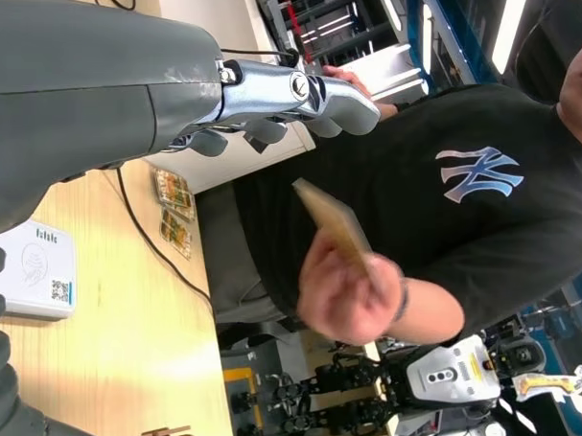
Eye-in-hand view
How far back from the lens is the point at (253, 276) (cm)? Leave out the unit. 73.5
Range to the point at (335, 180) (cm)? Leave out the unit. 70.6
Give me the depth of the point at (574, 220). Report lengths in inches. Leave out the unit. 22.8
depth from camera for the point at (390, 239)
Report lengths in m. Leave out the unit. 0.648
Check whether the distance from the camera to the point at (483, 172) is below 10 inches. No.
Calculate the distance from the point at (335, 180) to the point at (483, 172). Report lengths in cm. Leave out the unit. 22.8
